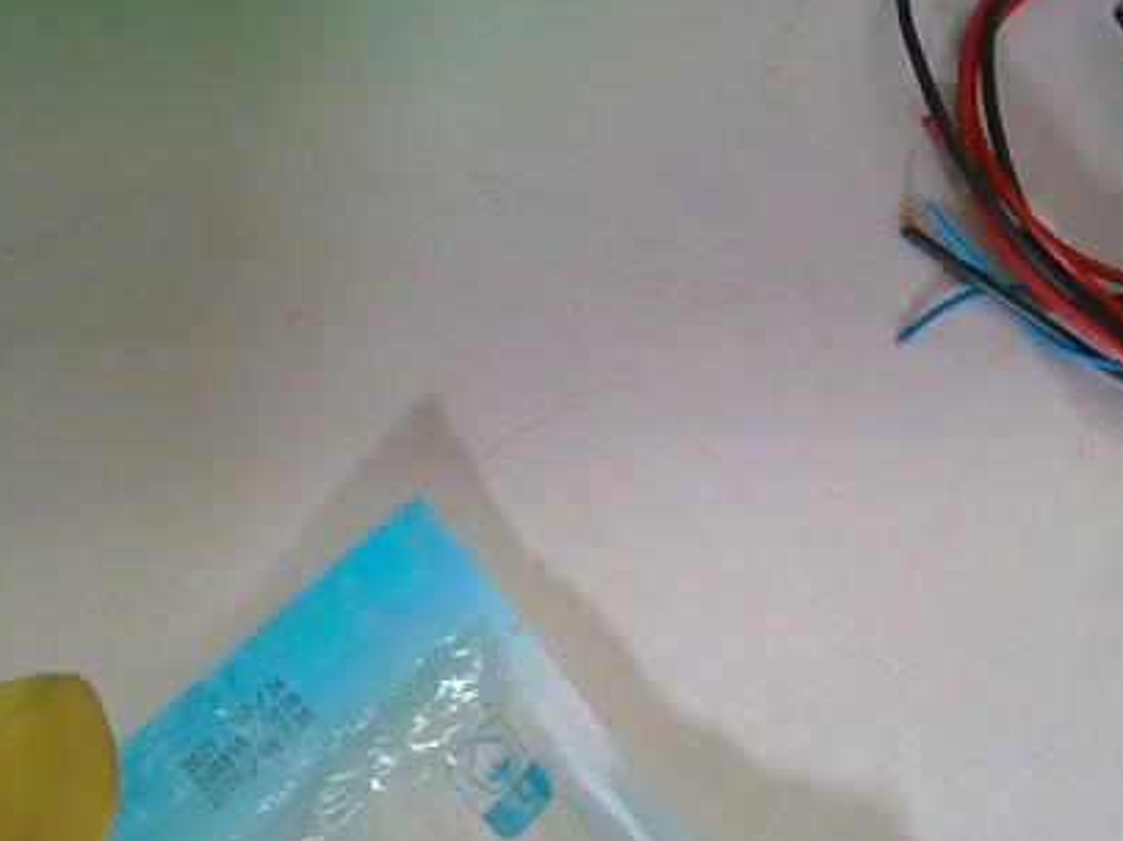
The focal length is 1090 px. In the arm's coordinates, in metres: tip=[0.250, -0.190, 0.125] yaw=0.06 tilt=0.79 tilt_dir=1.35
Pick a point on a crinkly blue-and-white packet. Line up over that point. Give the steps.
Crinkly blue-and-white packet: at (385, 803)
Where the gripper would land: (492, 700)
Gap right in the picture ≈ -0.017 m
Gap up in the picture ≈ -0.016 m
Picture right, in the arm's axes = (cos(yaw), sin(yaw)) = (cos(0.06), sin(0.06)) = (0.998, 0.060)
Picture up, in the arm's axes = (-sin(yaw), cos(yaw)) = (-0.060, 0.998)
Move = gap right × picture right + gap up × picture up = -0.017 × (0.998, 0.060) + (-0.016) × (-0.060, 0.998) = (-0.016, -0.017) m
Target = tip + move = (0.250, -0.190) + (-0.016, -0.017) = (0.234, -0.207) m
Length of the move = √((-0.016)² + (-0.017)²) = 0.023 m
Already lined up (within 0.02 m)? 0.023 ≥ 0.02, so no
